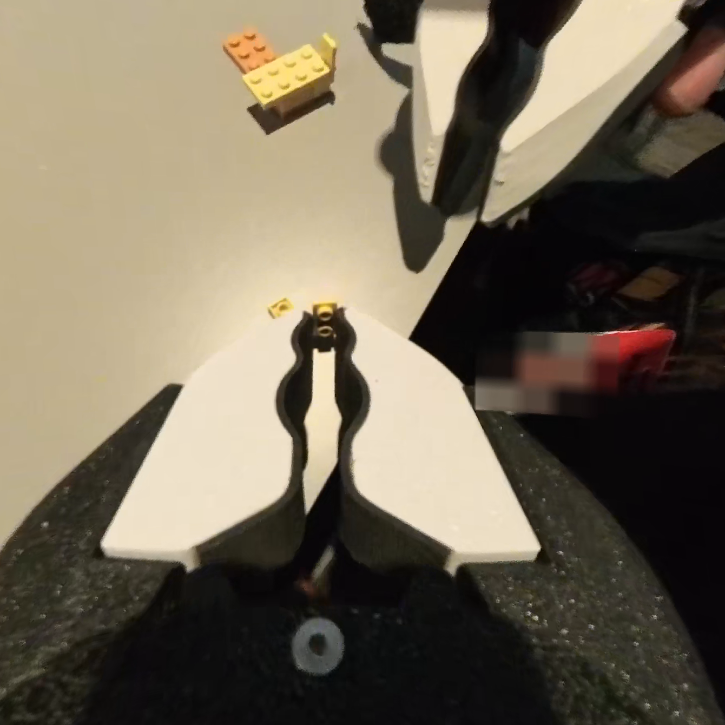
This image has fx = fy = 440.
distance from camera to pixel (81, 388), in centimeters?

Looks like 13.8 centimeters.

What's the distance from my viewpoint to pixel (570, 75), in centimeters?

It's 10.8 centimeters away.

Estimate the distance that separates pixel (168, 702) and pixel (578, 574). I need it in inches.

roughly 2.1 inches

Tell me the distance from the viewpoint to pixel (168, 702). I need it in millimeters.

About 44 millimeters.

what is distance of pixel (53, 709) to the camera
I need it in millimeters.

Maybe 43 millimeters.

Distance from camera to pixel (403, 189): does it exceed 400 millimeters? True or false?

false

